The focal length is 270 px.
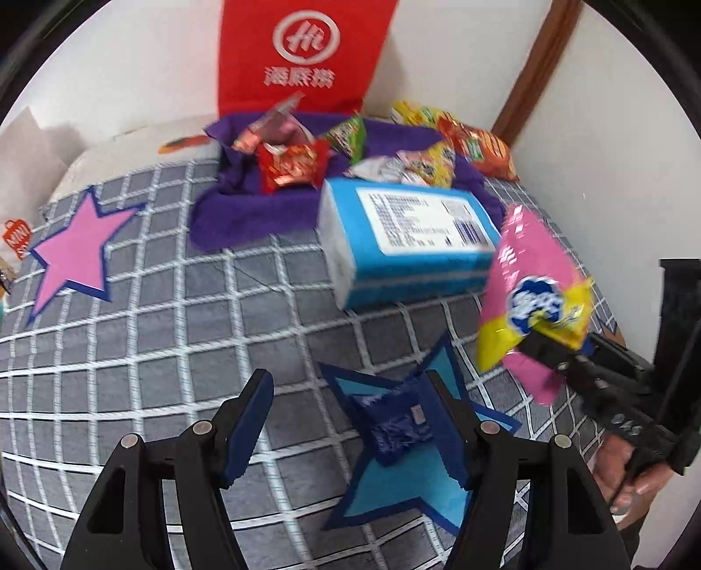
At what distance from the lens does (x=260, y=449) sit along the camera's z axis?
0.140 metres

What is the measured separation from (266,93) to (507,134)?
649 millimetres

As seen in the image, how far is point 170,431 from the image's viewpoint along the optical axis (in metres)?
0.130

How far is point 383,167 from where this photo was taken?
0.275 meters

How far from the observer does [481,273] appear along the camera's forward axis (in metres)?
0.216

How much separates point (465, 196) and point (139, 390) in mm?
321

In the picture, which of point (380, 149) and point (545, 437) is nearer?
point (545, 437)

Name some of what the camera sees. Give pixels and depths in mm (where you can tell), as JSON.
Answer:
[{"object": "dark blue snack packet", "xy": [394, 428], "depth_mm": 164}, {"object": "blue star", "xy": [408, 482], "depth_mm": 146}, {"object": "red paper bag", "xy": [302, 53]}, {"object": "purple cloth", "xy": [246, 215], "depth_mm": 201}, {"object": "grid-patterned grey bedspread", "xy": [175, 316], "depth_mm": 169}, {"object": "blue box", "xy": [408, 241], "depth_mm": 178}]

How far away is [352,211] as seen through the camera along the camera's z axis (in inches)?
7.10

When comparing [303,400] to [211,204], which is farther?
[211,204]

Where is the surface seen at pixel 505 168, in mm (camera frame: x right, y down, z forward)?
(310, -265, 408)

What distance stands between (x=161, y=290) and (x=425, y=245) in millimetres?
203

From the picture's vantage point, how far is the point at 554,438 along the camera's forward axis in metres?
0.060

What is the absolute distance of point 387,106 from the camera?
0.454 m

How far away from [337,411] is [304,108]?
15.44 inches

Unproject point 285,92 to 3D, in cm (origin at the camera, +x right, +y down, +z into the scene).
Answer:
(-8.6, -29.8, 28.5)

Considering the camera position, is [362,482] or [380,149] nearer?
[362,482]

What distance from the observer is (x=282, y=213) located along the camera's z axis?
0.213 m
